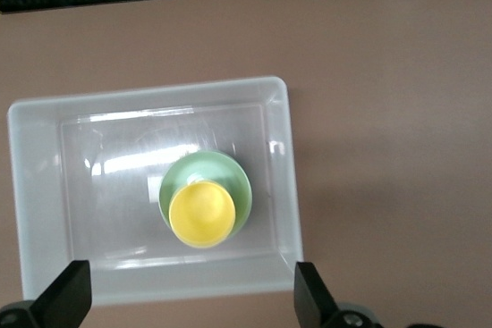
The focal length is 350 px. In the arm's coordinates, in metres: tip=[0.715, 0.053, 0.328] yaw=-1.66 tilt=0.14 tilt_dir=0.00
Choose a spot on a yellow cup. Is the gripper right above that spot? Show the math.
Yellow cup: at (203, 210)
Where the gripper would land: (209, 217)
Error right in the picture ≈ -0.006 m
Error up in the picture ≈ 0.008 m
Picture right, in the arm's axes = (cos(yaw), sin(yaw)) = (cos(-1.66), sin(-1.66)) = (-0.089, -0.996)
Picture up, in the arm's axes = (-sin(yaw), cos(yaw)) = (0.996, -0.089)
Move = error right × picture right + error up × picture up = -0.006 × (-0.089, -0.996) + 0.008 × (0.996, -0.089) = (0.009, 0.005) m
Goal = tip + move = (0.715, 0.053) + (0.009, 0.005) = (0.724, 0.058) m
Distance to move = √(0.009² + 0.005²) = 0.010 m
Lined up (within 0.02 m)? 0.010 < 0.02, so yes
